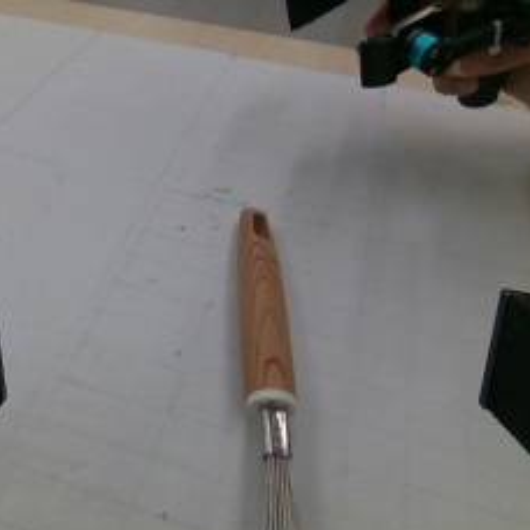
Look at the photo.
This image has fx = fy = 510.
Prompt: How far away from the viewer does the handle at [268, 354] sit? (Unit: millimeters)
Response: ~201 millimeters.

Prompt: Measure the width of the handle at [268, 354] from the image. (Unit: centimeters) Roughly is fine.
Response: ~2 centimeters.

